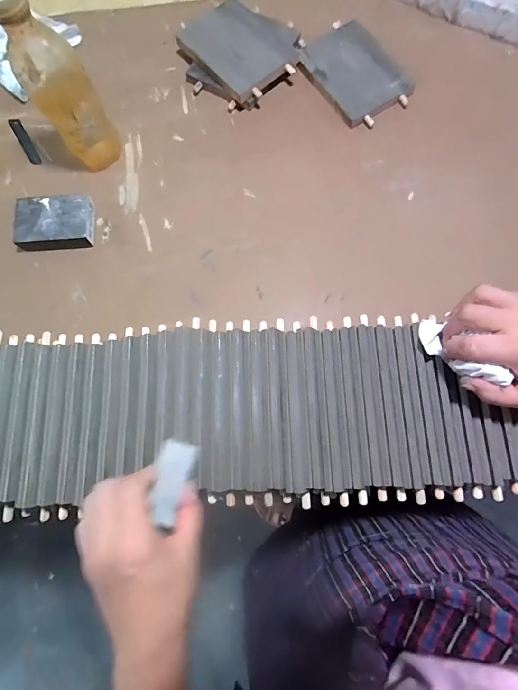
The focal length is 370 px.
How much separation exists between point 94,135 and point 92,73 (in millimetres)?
179

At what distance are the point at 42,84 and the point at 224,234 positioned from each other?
0.854 ft

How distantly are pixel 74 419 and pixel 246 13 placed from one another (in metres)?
0.643

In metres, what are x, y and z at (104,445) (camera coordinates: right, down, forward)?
(-0.148, 0.096, 0.354)

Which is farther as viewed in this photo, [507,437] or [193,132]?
[193,132]

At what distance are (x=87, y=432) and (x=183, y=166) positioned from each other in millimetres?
399

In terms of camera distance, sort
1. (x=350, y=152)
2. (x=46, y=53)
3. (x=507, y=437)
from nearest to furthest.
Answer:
(x=507, y=437) → (x=46, y=53) → (x=350, y=152)

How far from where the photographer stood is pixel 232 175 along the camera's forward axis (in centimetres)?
53.8

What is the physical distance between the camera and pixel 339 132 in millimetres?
549

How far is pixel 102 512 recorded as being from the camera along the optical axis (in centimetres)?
27.3

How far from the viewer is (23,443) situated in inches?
14.11

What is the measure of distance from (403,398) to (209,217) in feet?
1.141

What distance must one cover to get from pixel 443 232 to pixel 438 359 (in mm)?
235

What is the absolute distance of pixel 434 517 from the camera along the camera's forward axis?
0.420 metres

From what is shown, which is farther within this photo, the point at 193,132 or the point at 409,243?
the point at 193,132

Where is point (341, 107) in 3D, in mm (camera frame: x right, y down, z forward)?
(122, -354, 551)

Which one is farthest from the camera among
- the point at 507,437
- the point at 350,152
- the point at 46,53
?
the point at 350,152

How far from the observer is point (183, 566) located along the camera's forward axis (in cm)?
27.6

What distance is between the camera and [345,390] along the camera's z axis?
14.40 inches

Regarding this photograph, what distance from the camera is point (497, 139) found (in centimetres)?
52.9

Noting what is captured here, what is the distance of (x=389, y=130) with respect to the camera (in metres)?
0.550

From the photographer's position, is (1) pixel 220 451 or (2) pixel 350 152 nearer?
(1) pixel 220 451

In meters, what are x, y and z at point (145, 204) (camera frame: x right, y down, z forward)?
(-0.162, -0.202, 0.532)
